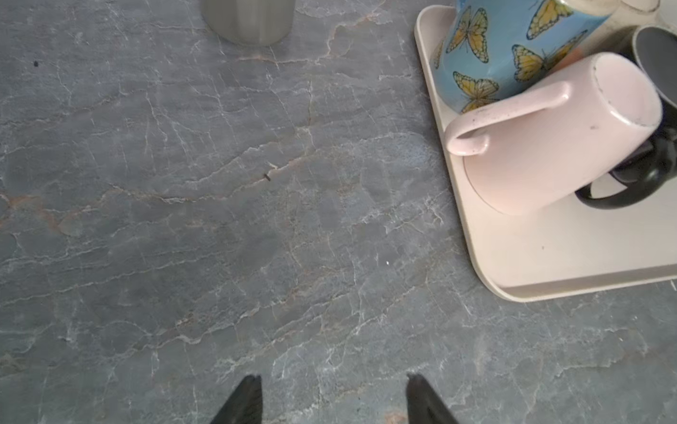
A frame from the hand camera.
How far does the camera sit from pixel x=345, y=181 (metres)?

It's 0.247m away.

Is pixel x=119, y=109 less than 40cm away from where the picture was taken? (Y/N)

Y

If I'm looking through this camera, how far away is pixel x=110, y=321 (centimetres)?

It's 18.2cm away.

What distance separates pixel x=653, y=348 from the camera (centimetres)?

26.9cm.

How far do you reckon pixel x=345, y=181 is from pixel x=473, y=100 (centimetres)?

Just about 13.2cm.

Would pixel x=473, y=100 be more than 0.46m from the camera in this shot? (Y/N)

N

